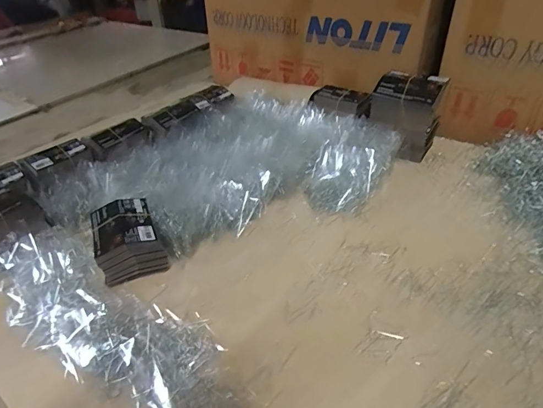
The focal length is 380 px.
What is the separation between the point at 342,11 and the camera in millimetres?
762

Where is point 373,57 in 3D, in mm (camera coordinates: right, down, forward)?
(199, -288, 772)

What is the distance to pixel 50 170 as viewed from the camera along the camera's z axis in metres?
0.599

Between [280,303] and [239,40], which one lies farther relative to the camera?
[239,40]

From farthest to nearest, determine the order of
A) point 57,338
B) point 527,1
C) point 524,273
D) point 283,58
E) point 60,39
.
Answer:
1. point 60,39
2. point 283,58
3. point 527,1
4. point 524,273
5. point 57,338

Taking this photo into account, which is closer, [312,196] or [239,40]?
[312,196]

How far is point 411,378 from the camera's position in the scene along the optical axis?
0.381 metres

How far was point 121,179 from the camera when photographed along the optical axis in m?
0.586

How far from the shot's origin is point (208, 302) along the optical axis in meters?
0.462

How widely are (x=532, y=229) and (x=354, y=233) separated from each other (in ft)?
0.760

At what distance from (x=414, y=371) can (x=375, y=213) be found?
249mm

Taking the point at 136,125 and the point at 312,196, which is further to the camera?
the point at 136,125

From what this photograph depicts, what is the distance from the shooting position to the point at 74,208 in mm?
557

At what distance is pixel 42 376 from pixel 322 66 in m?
0.764

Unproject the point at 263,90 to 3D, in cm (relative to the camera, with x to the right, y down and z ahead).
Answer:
(-1.9, -25.1, 84.8)

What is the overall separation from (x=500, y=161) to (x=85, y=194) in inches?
25.68

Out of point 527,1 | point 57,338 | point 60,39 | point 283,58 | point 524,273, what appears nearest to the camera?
point 57,338

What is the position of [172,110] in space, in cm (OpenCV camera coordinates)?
(-19.4, -18.3, 73.1)

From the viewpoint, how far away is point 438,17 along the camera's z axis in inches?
27.17

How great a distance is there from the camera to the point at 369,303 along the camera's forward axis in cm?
45.3

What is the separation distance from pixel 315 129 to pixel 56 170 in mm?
453

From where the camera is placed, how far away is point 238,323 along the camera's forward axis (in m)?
0.433

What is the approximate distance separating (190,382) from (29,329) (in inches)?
8.31
